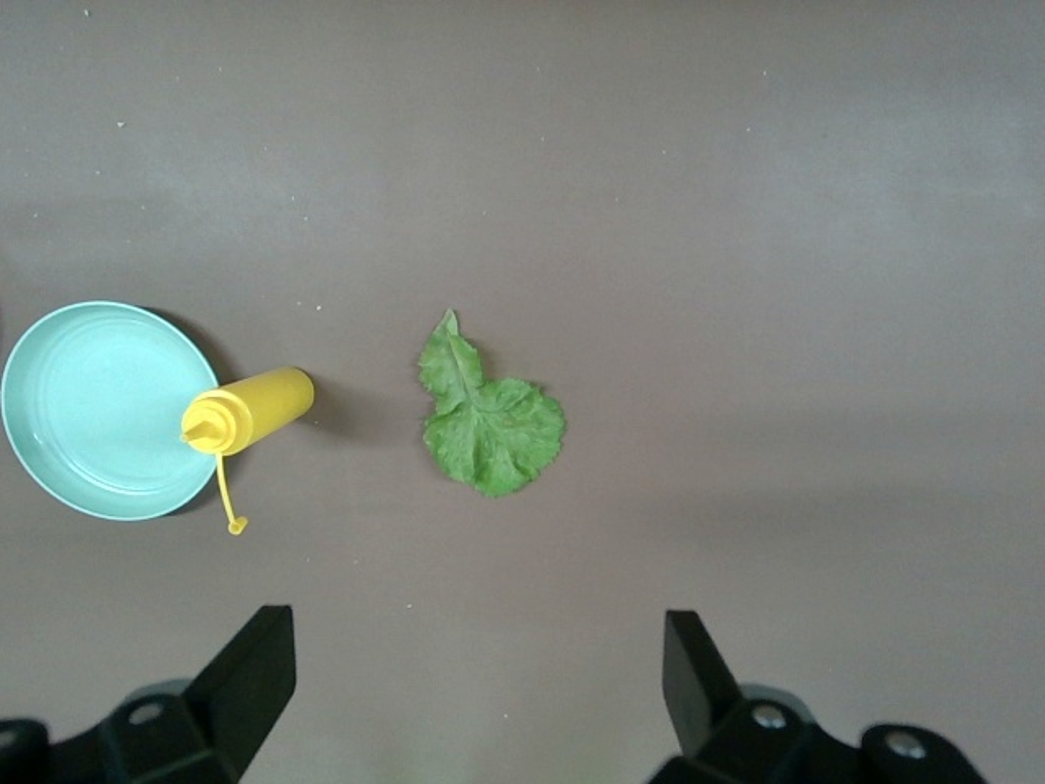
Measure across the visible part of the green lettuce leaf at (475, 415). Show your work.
True span ~ 14.6 cm
Edges: (418, 366), (541, 471)
Apparent span = sqrt((541 - 418)**2 + (471 - 366)**2) = 162 px
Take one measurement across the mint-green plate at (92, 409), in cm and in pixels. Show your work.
True span ~ 19.6 cm
Edges: (101, 516), (113, 302)
Apparent span = sqrt((113 - 101)**2 + (516 - 302)**2) = 214 px
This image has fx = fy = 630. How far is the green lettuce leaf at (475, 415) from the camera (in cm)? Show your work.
Distance from the camera = focal length * true span / apparent span = 630 * 14.6 / 162 = 56.8 cm
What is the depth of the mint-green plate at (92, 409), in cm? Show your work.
Distance from the camera = focal length * true span / apparent span = 630 * 19.6 / 214 = 57.7 cm
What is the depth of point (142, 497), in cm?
57.9
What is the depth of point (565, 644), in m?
0.616
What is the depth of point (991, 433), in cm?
57.2
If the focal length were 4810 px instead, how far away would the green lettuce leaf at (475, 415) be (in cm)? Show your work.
Distance from the camera = focal length * true span / apparent span = 4810 * 14.6 / 162 = 433.5 cm
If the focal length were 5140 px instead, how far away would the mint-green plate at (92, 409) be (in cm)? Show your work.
Distance from the camera = focal length * true span / apparent span = 5140 * 19.6 / 214 = 470.8 cm
